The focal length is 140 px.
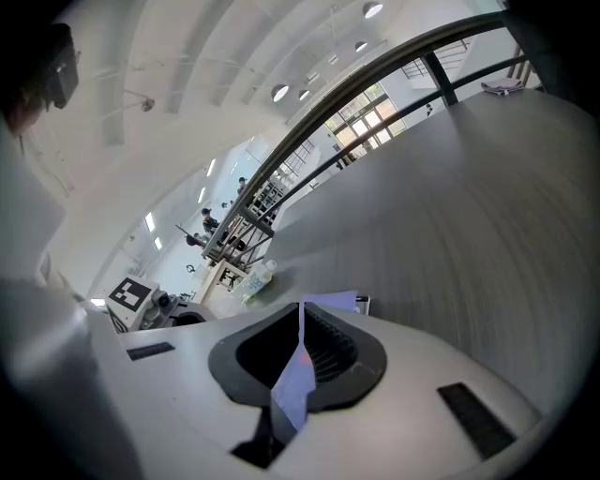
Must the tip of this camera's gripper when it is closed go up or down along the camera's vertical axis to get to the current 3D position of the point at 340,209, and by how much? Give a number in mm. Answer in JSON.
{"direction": "up", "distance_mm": 127}

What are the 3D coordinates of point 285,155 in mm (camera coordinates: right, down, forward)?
(-78, -398, 643)

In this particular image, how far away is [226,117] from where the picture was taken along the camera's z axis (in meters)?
3.070

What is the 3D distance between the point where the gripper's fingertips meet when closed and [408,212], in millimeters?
245

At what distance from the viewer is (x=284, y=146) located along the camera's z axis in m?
0.606

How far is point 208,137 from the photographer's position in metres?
2.635

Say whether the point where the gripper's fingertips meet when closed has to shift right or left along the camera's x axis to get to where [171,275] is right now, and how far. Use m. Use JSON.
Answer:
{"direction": "left", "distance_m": 4.991}

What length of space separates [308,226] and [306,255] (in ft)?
0.415

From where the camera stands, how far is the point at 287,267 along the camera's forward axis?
0.410 metres

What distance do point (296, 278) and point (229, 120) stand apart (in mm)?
4862

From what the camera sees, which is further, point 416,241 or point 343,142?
point 343,142

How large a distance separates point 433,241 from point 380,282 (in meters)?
0.098

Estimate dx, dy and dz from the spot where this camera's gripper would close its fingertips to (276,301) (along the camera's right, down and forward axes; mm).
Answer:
(-59, 119, 240)

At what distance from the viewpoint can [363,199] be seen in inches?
13.32

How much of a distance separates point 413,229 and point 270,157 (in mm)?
708

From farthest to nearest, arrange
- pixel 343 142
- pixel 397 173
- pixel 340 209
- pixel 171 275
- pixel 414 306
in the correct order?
pixel 343 142
pixel 171 275
pixel 340 209
pixel 397 173
pixel 414 306

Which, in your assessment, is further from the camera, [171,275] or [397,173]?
[171,275]

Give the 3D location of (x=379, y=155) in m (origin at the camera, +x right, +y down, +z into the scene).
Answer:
(0.263, -0.272, 0.406)

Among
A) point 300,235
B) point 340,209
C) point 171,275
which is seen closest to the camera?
point 340,209

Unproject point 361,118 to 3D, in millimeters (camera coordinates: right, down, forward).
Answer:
(2502, -4874, 4635)

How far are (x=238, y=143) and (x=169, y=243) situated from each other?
4516 millimetres

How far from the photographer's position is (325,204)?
18.68 inches

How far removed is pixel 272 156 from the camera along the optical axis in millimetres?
660

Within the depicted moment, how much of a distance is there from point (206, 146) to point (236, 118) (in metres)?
1.677

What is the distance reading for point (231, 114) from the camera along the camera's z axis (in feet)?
10.468

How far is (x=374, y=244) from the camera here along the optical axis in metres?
0.236

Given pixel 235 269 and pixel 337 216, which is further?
pixel 235 269
